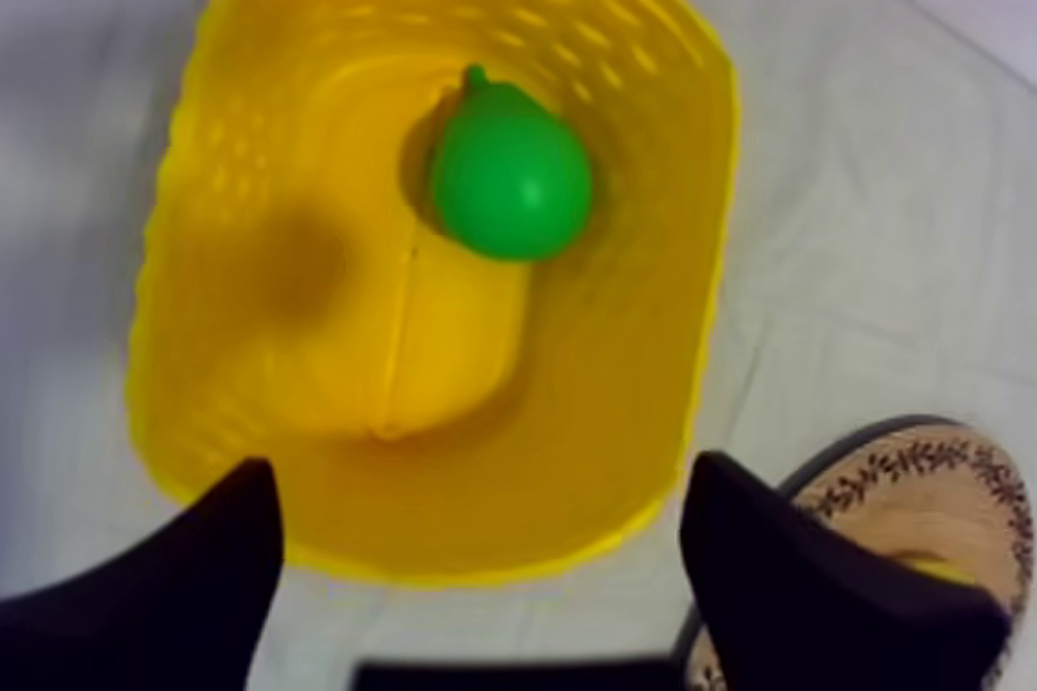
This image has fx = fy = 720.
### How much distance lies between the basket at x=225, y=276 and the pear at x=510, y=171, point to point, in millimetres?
approximately 118 mm

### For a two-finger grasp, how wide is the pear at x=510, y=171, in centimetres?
approximately 6.4 cm

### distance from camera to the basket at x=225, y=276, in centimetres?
approximately 26.7 cm

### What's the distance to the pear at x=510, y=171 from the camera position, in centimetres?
approximately 26.3 cm

